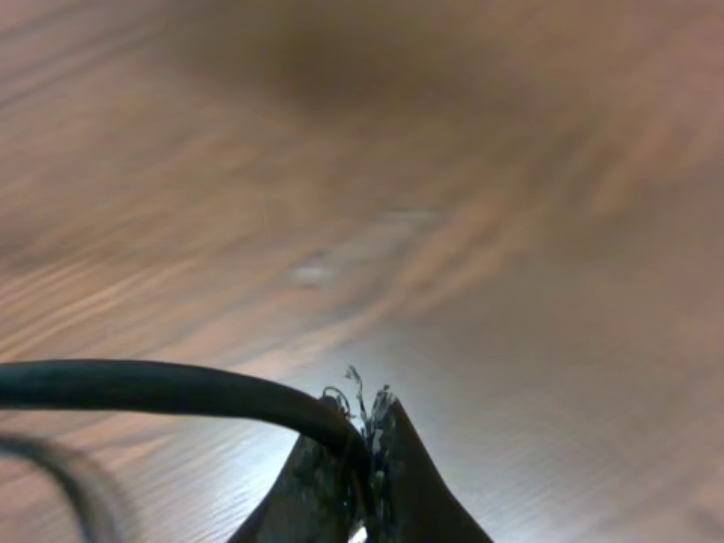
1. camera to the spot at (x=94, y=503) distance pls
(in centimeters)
It's 26.4 centimeters away.
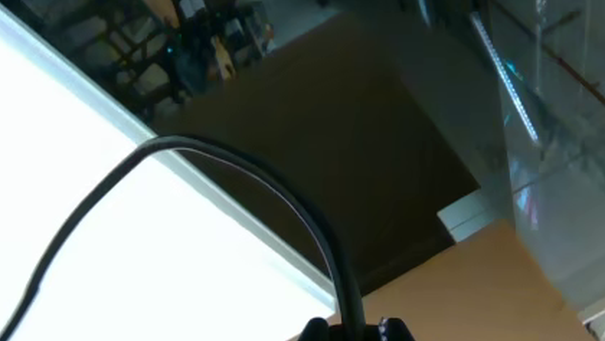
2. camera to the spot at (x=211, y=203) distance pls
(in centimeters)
It's 62.5 centimeters away.
